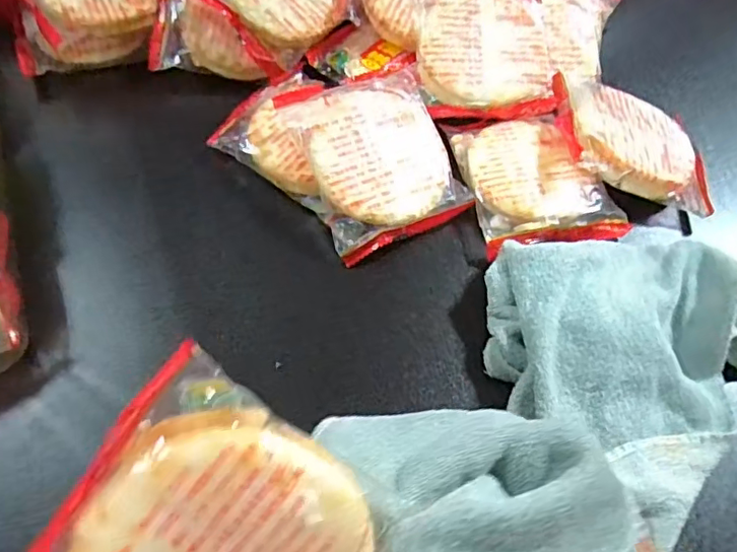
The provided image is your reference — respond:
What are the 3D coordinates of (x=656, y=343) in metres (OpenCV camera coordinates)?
(0.135, 0.032, 0.267)

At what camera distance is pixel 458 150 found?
0.350 m

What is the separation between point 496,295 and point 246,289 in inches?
5.26

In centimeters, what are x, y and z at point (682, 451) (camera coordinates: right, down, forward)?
(14.0, 7.8, 25.5)

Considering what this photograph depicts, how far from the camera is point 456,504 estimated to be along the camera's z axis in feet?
0.543

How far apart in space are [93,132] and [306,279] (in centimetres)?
17.7

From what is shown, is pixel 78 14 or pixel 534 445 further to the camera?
pixel 78 14

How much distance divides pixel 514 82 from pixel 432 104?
2.01 inches

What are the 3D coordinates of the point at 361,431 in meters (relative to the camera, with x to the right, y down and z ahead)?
(-0.002, 0.059, 0.215)

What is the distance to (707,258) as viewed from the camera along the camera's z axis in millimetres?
297

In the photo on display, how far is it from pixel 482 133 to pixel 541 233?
0.076 m

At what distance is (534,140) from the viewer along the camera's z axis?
0.349 meters

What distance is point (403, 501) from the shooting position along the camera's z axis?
0.178 metres

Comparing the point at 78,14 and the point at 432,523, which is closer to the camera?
the point at 432,523

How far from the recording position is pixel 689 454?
0.255m

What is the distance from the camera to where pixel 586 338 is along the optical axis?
0.871 ft

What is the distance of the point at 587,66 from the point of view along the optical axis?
382 mm

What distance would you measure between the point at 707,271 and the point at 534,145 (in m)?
0.119

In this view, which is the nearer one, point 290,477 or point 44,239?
point 290,477

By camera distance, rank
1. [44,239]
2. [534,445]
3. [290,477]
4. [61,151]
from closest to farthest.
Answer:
[290,477] < [534,445] < [44,239] < [61,151]

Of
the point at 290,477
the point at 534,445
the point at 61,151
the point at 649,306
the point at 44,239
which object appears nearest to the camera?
the point at 290,477

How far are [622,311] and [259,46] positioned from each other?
27.0cm

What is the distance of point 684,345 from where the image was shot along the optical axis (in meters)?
0.286
